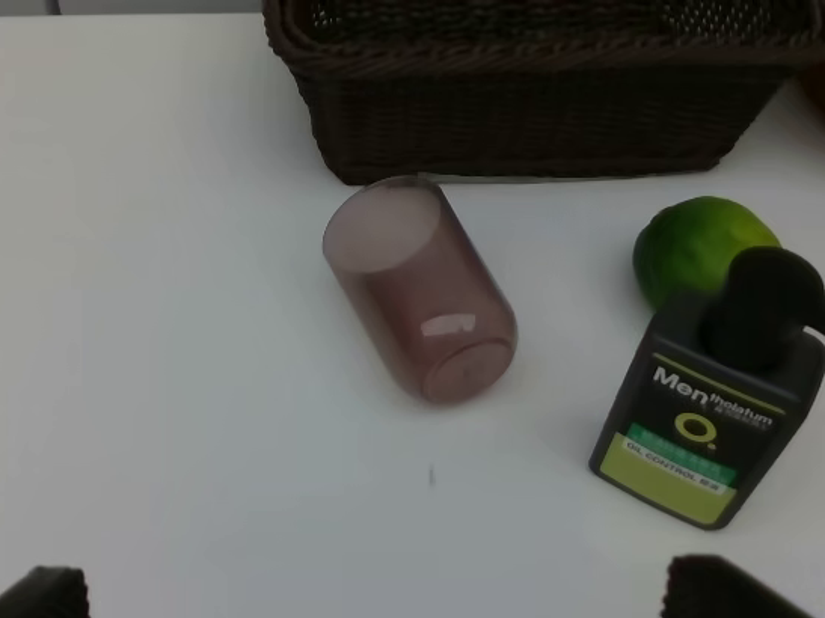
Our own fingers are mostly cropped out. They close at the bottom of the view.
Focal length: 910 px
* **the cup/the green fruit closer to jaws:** cup
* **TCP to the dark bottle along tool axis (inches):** 8.1
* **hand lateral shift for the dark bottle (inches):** 5.2 right
